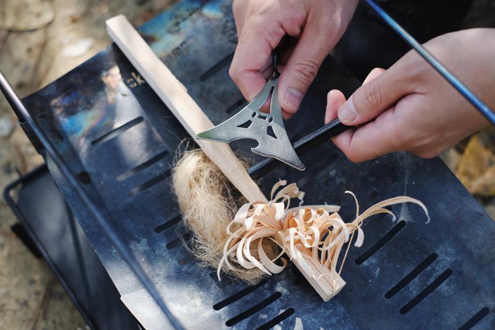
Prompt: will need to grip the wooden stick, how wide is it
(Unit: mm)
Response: 15

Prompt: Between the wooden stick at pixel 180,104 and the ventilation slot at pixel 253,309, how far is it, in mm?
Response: 146

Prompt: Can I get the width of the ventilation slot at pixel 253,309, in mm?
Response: 4

